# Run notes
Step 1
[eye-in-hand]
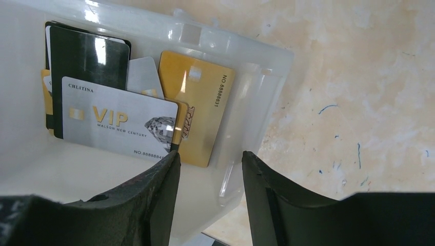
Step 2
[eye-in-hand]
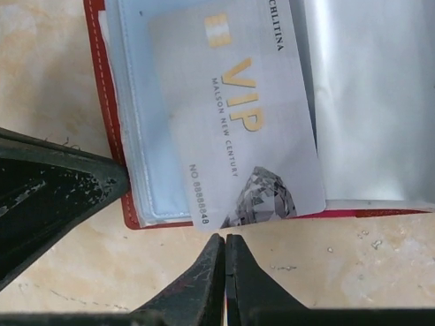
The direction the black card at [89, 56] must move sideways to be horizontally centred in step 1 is right.
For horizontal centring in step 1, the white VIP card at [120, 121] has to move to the right.
